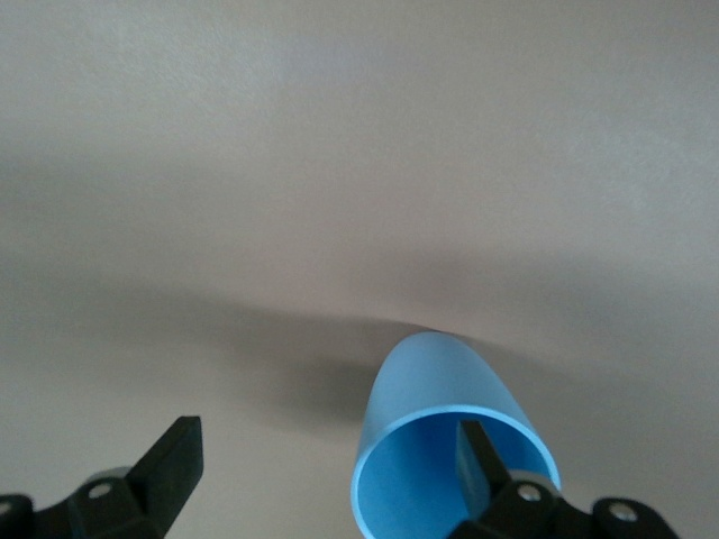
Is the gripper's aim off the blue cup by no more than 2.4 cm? no
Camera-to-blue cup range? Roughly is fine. I'd say 18 cm.
